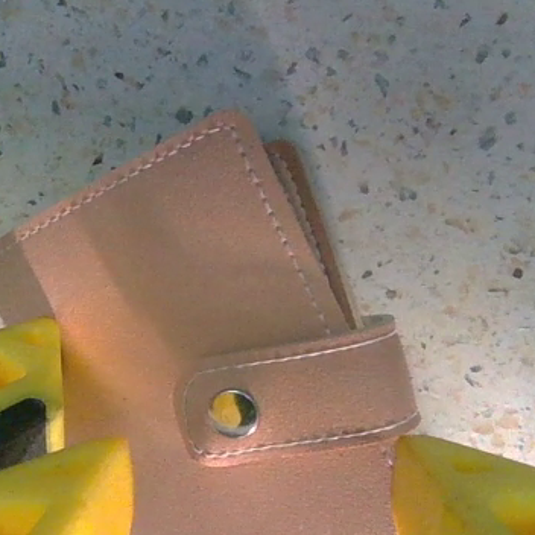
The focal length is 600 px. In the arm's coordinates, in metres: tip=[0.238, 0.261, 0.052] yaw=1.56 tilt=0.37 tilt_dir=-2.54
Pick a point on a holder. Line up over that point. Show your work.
Holder: pixel (205, 286)
Going straight down, the gripper lands at: (282, 418)
Offset right in the picture: about -0.015 m
Offset up in the picture: about 0.024 m
Picture right, in the arm's axes = (cos(yaw), sin(yaw)) = (cos(1.56), sin(1.56)) = (0.011, 1.000)
Picture up, in the arm's axes = (-sin(yaw), cos(yaw)) = (-1.000, 0.011)
Move = offset right * picture right + offset up * picture up = -0.015 * (0.011, 1.000) + 0.024 * (-1.000, 0.011) = (-0.024, -0.015) m
Target = tip + move = (0.238, 0.261) + (-0.024, -0.015) = (0.214, 0.246) m
Length of the move = sqrt((-0.024)^2 + (-0.015)^2) = 0.028 m
Lined up to begin with (within 0.02 m)? 0.028 >= 0.02, so no
